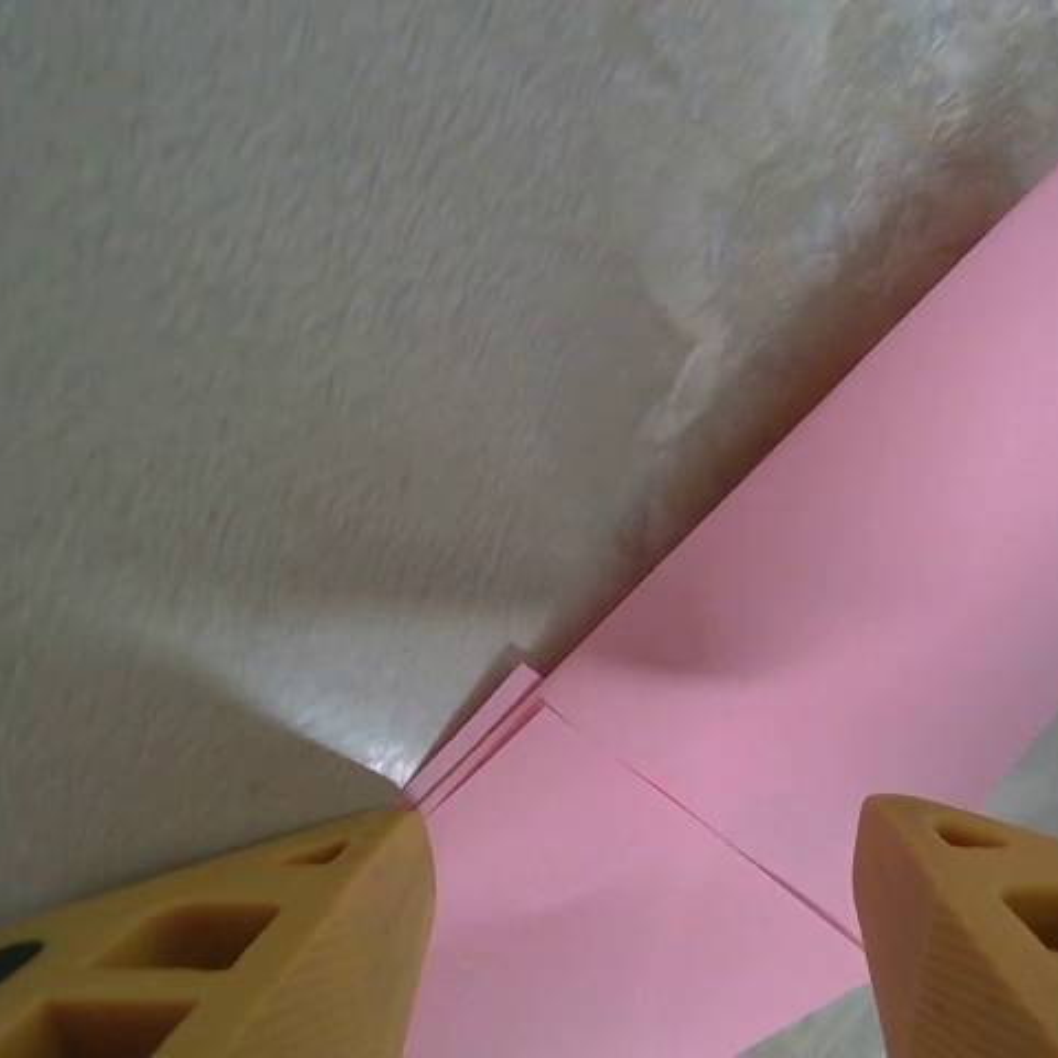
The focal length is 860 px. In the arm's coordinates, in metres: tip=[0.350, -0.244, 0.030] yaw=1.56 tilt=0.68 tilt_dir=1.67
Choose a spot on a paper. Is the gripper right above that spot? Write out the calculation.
Paper: pixel (893, 605)
Going straight down, the gripper lands at: (570, 782)
Error right in the picture ≈ 0.055 m
Error up in the picture ≈ 0.009 m
Picture right, in the arm's axes = (cos(yaw), sin(yaw)) = (cos(1.56), sin(1.56)) = (0.011, 1.000)
Picture up, in the arm's axes = (-sin(yaw), cos(yaw)) = (-1.000, 0.011)
Move = error right · picture right + error up · picture up = 0.055 · (0.011, 1.000) + 0.009 · (-1.000, 0.011) = (-0.008, 0.055) m
New position = tip + move = (0.350, -0.244) + (-0.008, 0.055) = (0.342, -0.189) m
Distance to move = √((-0.008)² + 0.055²) = 0.056 m
Lined up (within 0.02 m)? 0.056 ≥ 0.02, so no
